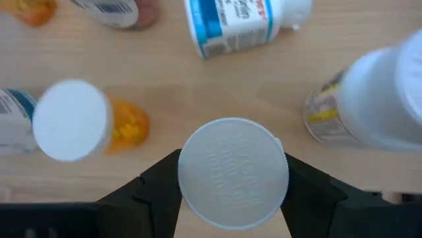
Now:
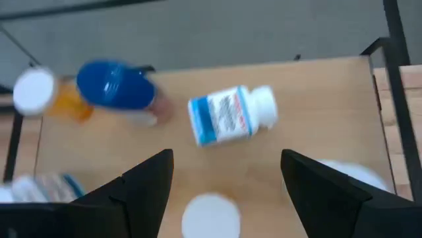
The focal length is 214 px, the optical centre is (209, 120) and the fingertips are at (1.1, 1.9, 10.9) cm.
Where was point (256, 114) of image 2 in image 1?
[281, 2]
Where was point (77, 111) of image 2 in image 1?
[31, 6]
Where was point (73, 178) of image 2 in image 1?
[24, 94]
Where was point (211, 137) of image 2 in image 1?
[215, 30]
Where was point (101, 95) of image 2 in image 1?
out of view
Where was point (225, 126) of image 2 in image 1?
[235, 11]
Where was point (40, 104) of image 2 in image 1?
out of view
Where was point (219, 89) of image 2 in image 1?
out of view
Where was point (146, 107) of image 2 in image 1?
out of view
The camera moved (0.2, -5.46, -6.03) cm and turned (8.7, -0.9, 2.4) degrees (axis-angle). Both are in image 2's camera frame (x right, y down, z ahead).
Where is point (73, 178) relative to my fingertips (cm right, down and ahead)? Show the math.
Match in image 1: (24, 94)
Lens distortion: small
Without the rotation = (24, 94) rotated by (-8.7, 0.9, -2.4) degrees = (30, 134)
Disparity in y = 134 - 178 = -44 px
Pixels from centre = 134 - 120 = 14 px
Depth = (focal length * move down - pixels from centre * move ahead) / disparity = (214 * (-5.46) - 14 * (-6.03)) / (-44) = (-1168.44 - (-84.42)) / (-44) = -1084.02 / (-44) = 24.6 cm
Right of the camera ~ -15.8 cm
Down from the camera ~ 6.7 cm
Offset = (right, down, depth) - fingertips = (-15.8, 6.7, 24.6) - (1.1, 1.9, 10.9) = (-16.9, 4.8, 13.7) cm
Between the fingers? no
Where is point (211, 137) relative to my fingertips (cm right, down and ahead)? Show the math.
Match in image 1: (215, 30)
Lens distortion: small
Without the rotation = (215, 30) rotated by (-8.7, 0.9, -2.4) degrees = (215, 66)
Disparity in y = 66 - 137 = -71 px
Pixels from centre = 66 - 120 = -54 px
Depth = (focal length * move down - pixels from centre * move ahead) / disparity = (214 * (-5.46) - (-54) * (-6.03)) / (-71) = (-1168.44 - 325.62) / (-71) = -1494.06 / (-71) = 21.0 cm
Right of the camera = (x - centre x) * depth / focal length = (211 - 209) * 21.0 / 214 = 0.2 cm
Down from the camera = (y - centre y) * depth / focal length = (137 - 120) * 21.0 / 214 = 1.7 cm
Offset = (right, down, depth) - fingertips = (0.2, 1.7, 21.0) - (1.1, 1.9, 10.9) = (-0.9, -0.2, 10.1) cm
Between the fingers? no
